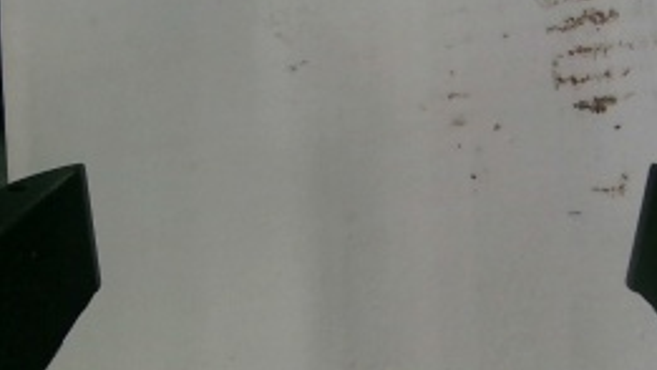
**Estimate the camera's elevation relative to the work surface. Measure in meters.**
0.217 m

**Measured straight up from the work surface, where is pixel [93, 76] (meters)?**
0.000 m

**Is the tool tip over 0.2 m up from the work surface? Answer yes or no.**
no

